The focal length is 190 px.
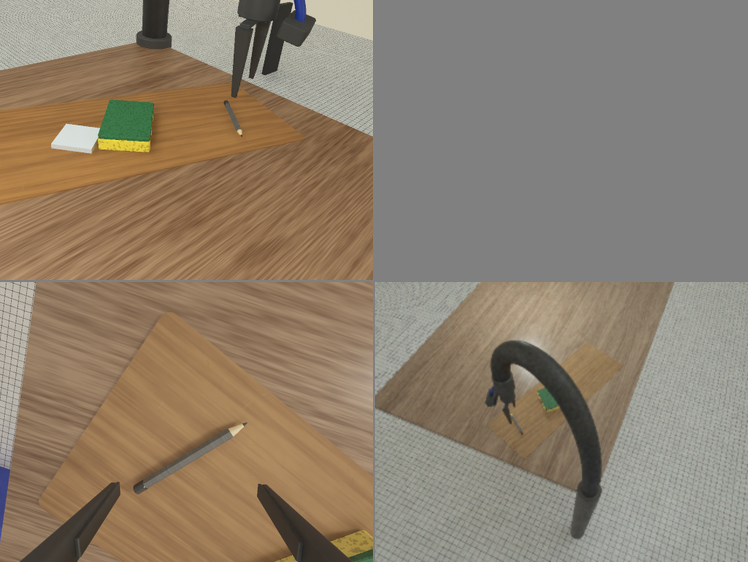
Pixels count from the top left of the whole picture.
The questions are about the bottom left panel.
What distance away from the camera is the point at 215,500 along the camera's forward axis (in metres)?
0.179

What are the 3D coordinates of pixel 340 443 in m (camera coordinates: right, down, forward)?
(0.134, 0.019, 0.163)

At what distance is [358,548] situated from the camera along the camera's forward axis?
0.162 metres

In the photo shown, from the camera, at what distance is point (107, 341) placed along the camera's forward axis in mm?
157

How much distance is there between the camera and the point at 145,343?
153mm

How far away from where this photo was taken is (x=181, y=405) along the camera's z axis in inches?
6.38

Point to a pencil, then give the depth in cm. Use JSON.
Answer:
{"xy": [187, 458], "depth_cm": 16.2}

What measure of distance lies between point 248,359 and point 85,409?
147 mm

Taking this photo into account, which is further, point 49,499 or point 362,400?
point 49,499

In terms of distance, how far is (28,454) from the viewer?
182 millimetres

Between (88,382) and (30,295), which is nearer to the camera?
(88,382)

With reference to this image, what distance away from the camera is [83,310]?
153 millimetres

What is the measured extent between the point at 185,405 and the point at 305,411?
10.2 centimetres

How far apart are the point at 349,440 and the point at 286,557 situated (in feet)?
0.420

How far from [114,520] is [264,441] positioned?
0.543ft

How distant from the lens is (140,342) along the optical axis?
15.5 centimetres

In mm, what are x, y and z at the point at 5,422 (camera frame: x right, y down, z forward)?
(-1104, 2, 1145)

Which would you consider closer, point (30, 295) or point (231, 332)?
point (231, 332)
